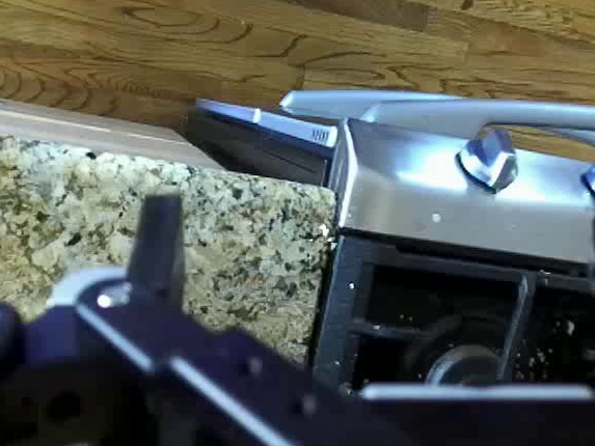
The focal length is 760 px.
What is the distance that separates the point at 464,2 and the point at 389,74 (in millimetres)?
240

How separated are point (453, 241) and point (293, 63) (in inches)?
43.50

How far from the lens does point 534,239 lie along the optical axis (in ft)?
2.139

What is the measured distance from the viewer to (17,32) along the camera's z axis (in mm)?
1500

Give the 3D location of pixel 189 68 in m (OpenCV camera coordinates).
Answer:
(-0.233, -0.332, 1.607)

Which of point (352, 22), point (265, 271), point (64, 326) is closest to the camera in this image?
point (64, 326)

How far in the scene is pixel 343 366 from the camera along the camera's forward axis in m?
0.627

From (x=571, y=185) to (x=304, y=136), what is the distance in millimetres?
247

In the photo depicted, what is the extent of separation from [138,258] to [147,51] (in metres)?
1.520

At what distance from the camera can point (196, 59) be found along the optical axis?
1607 mm

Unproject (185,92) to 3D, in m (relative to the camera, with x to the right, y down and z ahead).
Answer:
(-0.243, -0.282, 1.617)

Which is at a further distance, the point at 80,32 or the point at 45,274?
the point at 80,32

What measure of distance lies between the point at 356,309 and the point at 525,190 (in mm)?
178

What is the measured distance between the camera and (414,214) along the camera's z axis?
0.619 metres

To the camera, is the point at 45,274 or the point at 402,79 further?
the point at 402,79

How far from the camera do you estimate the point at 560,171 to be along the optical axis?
690mm

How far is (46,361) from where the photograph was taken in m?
0.111

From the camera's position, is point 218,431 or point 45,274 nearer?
point 218,431

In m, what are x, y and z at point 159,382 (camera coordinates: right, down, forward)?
(-0.017, 0.020, 0.096)

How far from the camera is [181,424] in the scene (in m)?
0.096

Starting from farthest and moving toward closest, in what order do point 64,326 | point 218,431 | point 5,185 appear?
point 5,185 → point 64,326 → point 218,431

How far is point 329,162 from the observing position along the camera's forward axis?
2.197 feet

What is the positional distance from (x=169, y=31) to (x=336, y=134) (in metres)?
1.016
